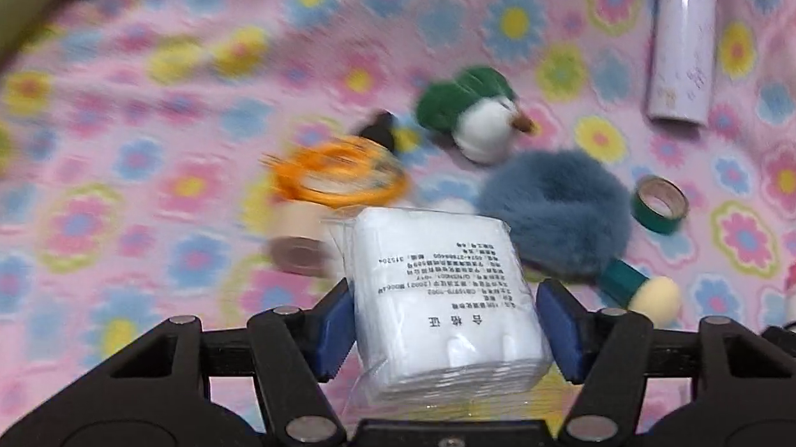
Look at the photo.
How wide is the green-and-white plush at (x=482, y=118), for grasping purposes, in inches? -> Around 3.0 in, I'd say.
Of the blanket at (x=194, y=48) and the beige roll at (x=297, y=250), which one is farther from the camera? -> The blanket is deeper.
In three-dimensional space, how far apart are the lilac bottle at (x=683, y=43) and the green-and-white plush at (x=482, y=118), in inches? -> Looks like 9.0 in.
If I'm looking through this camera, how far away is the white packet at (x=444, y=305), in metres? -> About 0.120 m from the camera.
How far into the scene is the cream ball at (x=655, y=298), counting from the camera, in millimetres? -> 264 mm or so.
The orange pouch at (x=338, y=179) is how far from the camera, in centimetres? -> About 27.9 cm.
